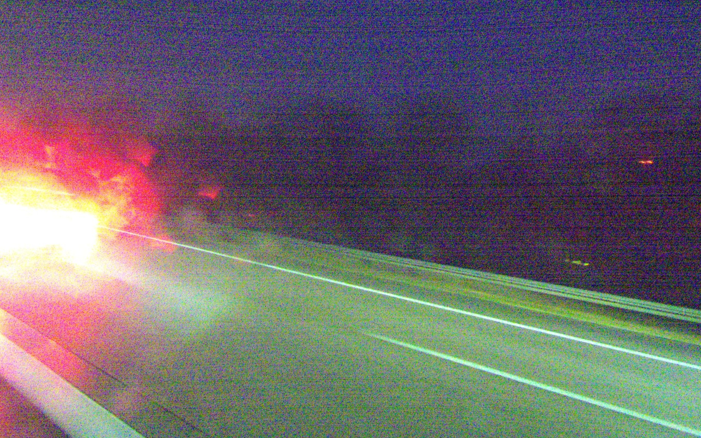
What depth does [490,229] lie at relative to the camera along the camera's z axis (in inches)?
872

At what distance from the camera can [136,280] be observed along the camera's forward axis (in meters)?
7.08

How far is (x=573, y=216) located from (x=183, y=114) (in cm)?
2741

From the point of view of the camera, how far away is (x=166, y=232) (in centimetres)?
2030

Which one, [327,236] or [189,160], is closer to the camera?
[327,236]

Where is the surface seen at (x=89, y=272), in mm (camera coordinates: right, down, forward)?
(-4865, 955, 7197)

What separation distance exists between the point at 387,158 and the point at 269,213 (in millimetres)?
13834

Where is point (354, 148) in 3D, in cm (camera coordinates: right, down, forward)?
(27, -479, 2708)

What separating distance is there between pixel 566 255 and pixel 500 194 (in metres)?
3.69

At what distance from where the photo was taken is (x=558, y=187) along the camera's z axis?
1908 cm

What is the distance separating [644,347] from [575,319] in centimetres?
239

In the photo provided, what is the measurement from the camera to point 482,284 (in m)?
13.6

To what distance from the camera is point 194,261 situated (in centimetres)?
1073

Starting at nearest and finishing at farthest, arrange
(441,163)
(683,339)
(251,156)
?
(683,339) < (441,163) < (251,156)

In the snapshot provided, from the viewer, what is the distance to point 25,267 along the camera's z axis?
604cm

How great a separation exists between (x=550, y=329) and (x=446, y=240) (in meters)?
12.2

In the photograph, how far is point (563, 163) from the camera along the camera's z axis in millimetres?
16736

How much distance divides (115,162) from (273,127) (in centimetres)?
2059

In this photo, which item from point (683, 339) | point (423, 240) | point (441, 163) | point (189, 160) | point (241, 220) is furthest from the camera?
point (189, 160)

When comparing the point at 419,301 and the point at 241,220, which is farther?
the point at 241,220

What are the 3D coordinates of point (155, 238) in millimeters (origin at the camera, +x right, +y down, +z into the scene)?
(-7943, 777, 15677)

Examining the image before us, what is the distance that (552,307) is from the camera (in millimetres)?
10729

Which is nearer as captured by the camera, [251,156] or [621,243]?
[621,243]
